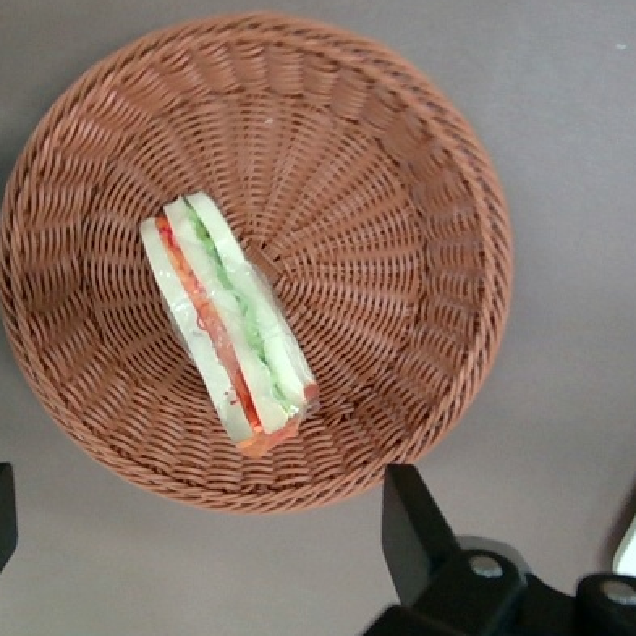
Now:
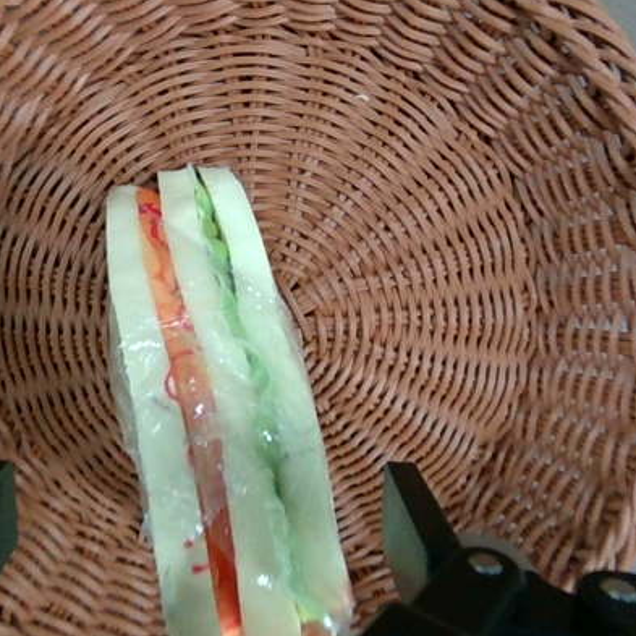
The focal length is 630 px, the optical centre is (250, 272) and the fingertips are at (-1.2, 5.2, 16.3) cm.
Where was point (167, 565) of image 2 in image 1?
[218, 405]
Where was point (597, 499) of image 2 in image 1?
[444, 380]
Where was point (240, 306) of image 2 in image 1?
[226, 273]
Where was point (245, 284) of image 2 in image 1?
[226, 258]
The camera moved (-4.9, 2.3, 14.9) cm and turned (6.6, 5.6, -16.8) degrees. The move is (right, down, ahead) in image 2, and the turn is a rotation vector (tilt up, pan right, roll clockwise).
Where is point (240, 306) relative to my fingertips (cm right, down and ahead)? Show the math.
In image 1: (226, 273)
Lens distortion: small
Without the rotation = (226, 273) rotated by (-6.6, -5.6, 16.8) degrees = (154, 329)
Shift in x = 154 - 240 = -86 px
Pixels from centre = 154 - 250 = -96 px
Depth = (focal length * move right - pixels from centre * move ahead) / shift = (630 * (-4.9) - (-96) * 14.9) / (-86) = (-3087 - (-1430.4)) / (-86) = -1656.6 / (-86) = 19.3 cm
Right of the camera = (x - centre x) * depth / focal length = (240 - 250) * 19.3 / 630 = -0.3 cm
Down from the camera = (y - centre y) * depth / focal length = (306 - 272) * 19.3 / 630 = 1.0 cm
Offset = (right, down, depth) - fingertips = (-0.3, 1.0, 19.3) - (-1.2, 5.2, 16.3) = (0.9, -4.2, 3.0) cm
Between the fingers? no
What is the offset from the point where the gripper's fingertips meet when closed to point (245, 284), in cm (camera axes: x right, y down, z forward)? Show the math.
In image 1: (226, 258)
Lens distortion: small
Without the rotation = (226, 258) rotated by (-6.6, -5.6, 16.8) degrees = (159, 314)
Shift in x = 159 - 245 = -86 px
Pixels from centre = 159 - 250 = -91 px
Depth = (focal length * move right - pixels from centre * move ahead) / shift = (630 * (-4.9) - (-91) * 14.9) / (-86) = (-3087 - (-1355.9)) / (-86) = -1731.1 / (-86) = 20.1 cm
Right of the camera = (x - centre x) * depth / focal length = (245 - 250) * 20.1 / 630 = -0.2 cm
Down from the camera = (y - centre y) * depth / focal length = (284 - 272) * 20.1 / 630 = 0.4 cm
Offset = (right, down, depth) - fingertips = (-0.2, 0.4, 20.1) - (-1.2, 5.2, 16.3) = (1.0, -4.8, 3.8) cm
Between the fingers? no
